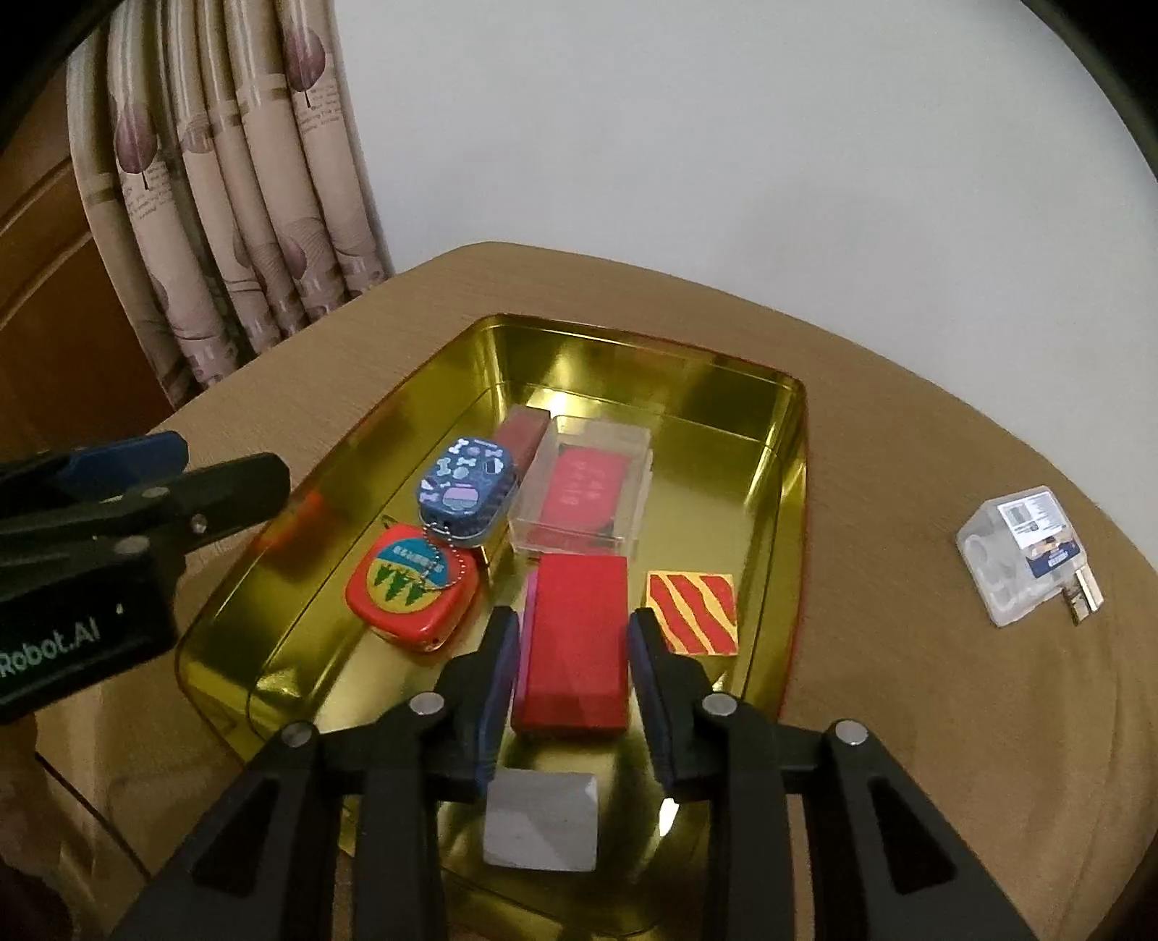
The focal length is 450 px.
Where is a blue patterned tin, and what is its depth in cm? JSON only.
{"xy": [467, 489], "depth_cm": 15.8}
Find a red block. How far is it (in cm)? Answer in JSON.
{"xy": [572, 645], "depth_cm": 13.1}
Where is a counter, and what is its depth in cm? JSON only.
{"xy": [905, 406], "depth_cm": 24.2}
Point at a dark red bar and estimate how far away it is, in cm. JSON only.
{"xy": [520, 431], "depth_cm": 21.0}
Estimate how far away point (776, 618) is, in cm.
13.3
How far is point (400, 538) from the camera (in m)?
0.170
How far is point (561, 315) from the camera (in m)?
0.331
